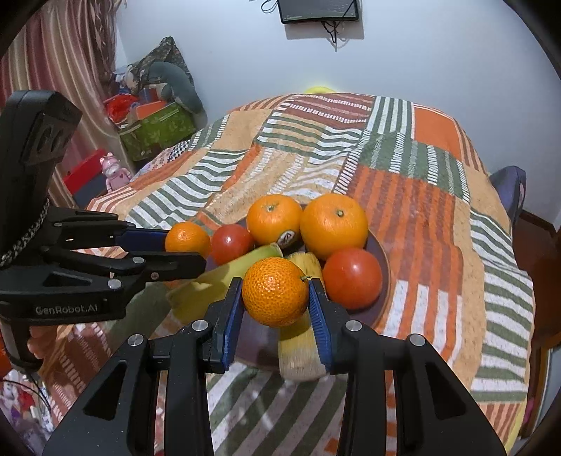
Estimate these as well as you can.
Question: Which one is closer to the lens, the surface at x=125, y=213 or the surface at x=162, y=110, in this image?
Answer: the surface at x=125, y=213

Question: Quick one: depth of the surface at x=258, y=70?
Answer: 40.2 inches

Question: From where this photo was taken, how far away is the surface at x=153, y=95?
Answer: 43.1 inches

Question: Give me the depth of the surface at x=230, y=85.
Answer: 45.2 inches

